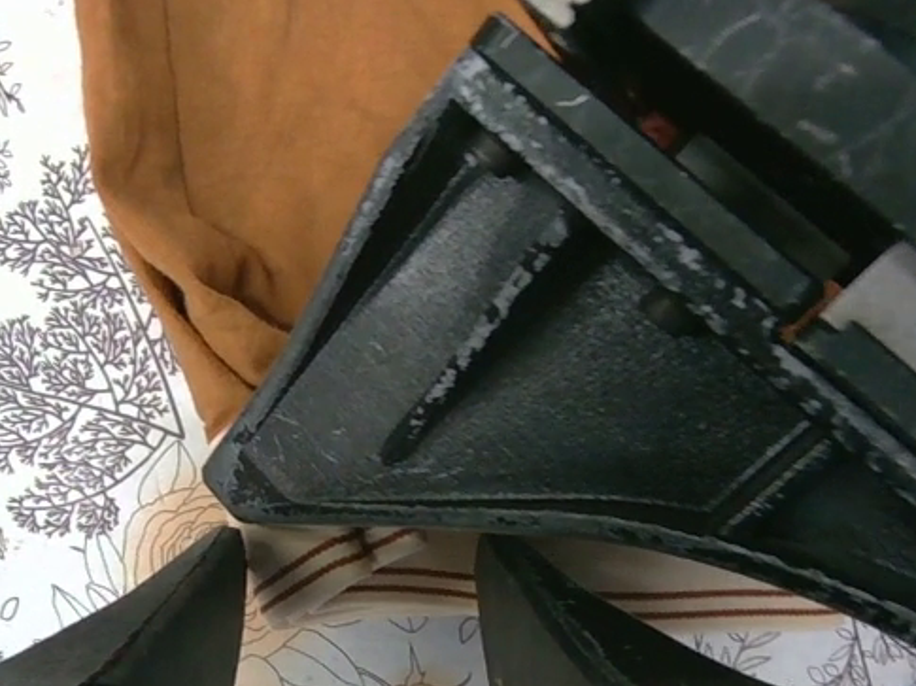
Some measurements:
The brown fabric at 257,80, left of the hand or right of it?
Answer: left
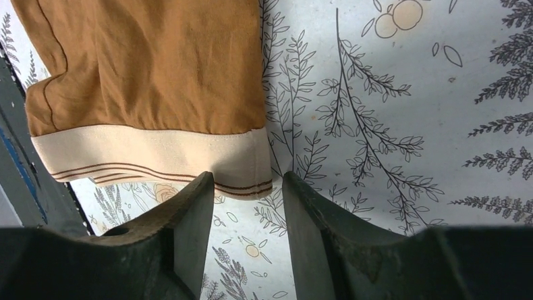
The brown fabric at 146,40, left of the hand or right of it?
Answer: left
